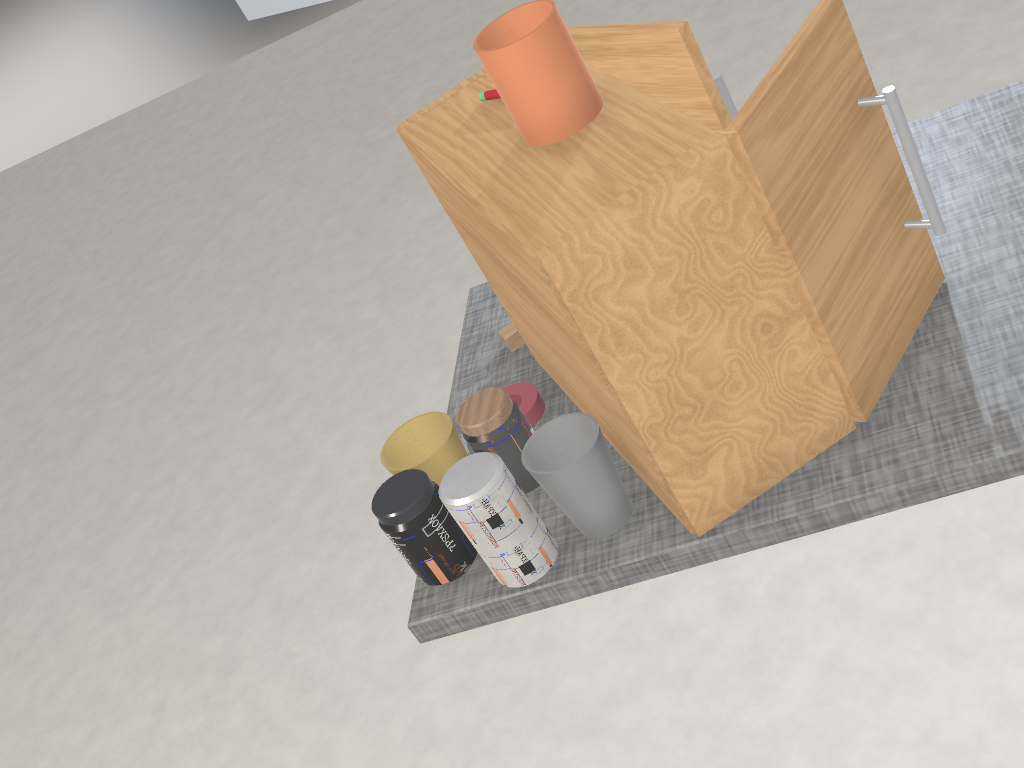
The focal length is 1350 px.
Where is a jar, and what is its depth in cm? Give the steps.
Location: (498, 430)
Edge pixels: (473, 394), (535, 488)
Apparent size = √((535 - 473)² + (488 - 394)²) = 113 px
Actual size ≈ 11.3 cm
Depth = focal length · actual size / apparent size = 1350 · 11.3 / 113 = 135.0 cm
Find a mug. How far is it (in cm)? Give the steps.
Location: (538, 73)
Edge pixels: (507, 12), (569, 136)
Apparent size = √((569 - 507)² + (136 - 12)²) = 139 px
Actual size ≈ 12.5 cm
Depth = focal length · actual size / apparent size = 1350 · 12.5 / 139 = 121.4 cm
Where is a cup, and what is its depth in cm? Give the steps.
Location: (582, 480)
Edge pixels: (549, 421), (606, 536)
Apparent size = √((606 - 549)² + (536 - 421)²) = 128 px
Actual size ≈ 11.9 cm
Depth = focal length · actual size / apparent size = 1350 · 11.9 / 128 = 125.5 cm
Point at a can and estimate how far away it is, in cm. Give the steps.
Location: (498, 519)
Edge pixels: (459, 461), (538, 579)
Apparent size = √((538 - 459)² + (579 - 461)²) = 142 px
Actual size ≈ 13.3 cm
Depth = focal length · actual size / apparent size = 1350 · 13.3 / 142 = 126.4 cm
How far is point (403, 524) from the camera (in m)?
1.269
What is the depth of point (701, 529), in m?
1.199
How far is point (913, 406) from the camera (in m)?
1.198
